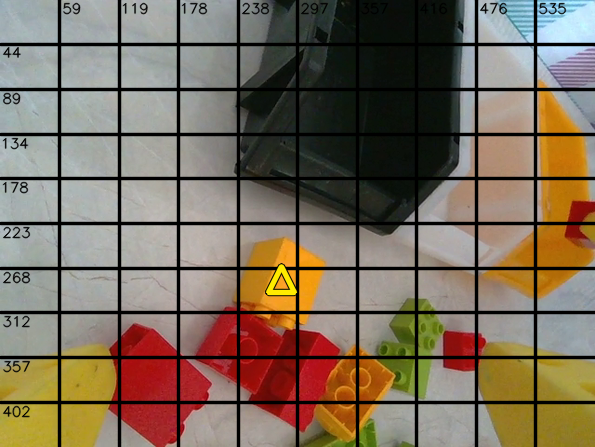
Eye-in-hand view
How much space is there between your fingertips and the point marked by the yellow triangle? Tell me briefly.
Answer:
That's about 10.1 centimetres.
